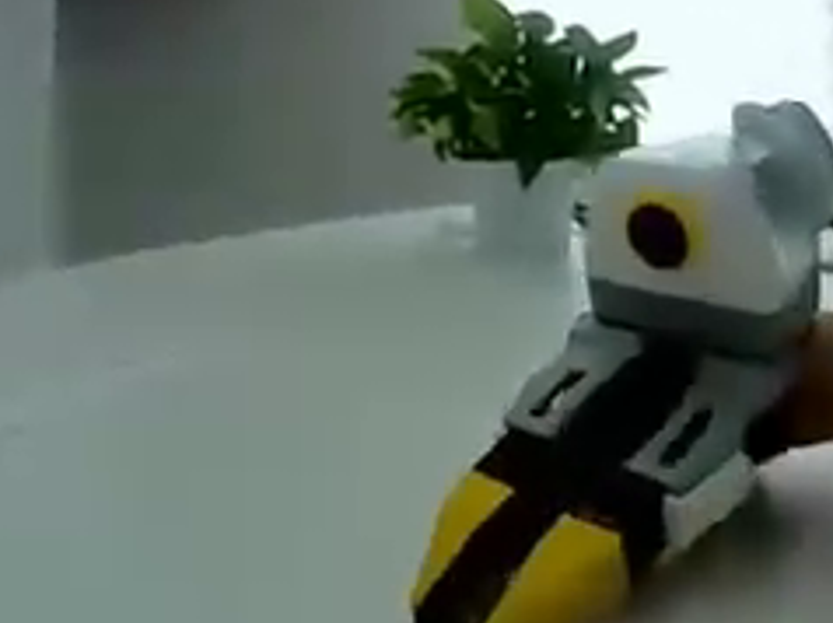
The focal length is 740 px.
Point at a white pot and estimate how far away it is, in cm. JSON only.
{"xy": [526, 211], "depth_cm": 94.8}
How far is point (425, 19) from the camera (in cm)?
247.0
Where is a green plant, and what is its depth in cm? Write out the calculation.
Location: (523, 89)
Opposite edges: (416, 55), (638, 132)
Size in pixels = sqrt((638 - 416)**2 + (132 - 55)**2) = 235 px
Real size ~ 31.0 cm
Distance from the camera = focal length * real size / size in pixels = 740 * 31.0 / 235 = 97.6 cm
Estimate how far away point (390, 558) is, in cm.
25.2
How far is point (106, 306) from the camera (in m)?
0.690
